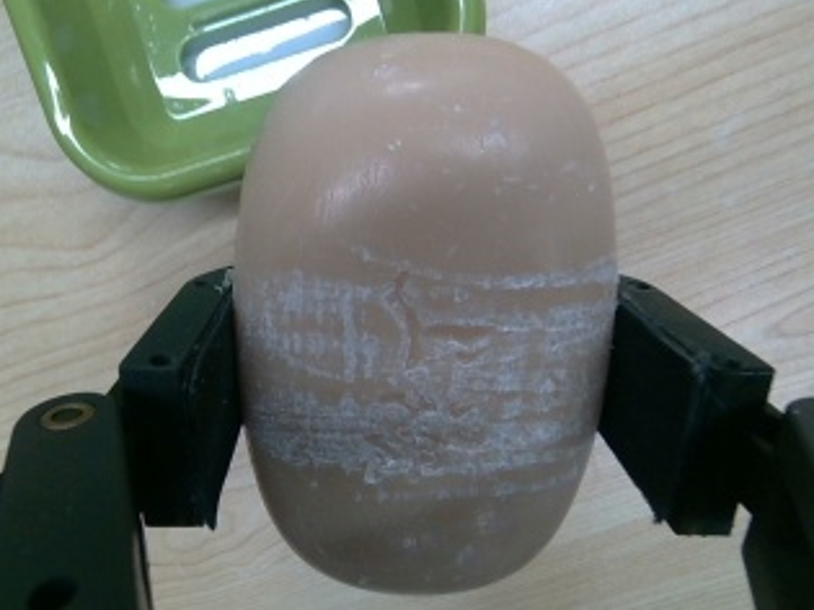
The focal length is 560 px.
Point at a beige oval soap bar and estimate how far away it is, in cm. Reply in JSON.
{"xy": [427, 246], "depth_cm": 7.1}
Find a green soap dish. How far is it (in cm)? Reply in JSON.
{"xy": [161, 63], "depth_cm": 14.3}
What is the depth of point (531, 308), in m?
0.073
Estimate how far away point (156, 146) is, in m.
0.135
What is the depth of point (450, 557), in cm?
8.1
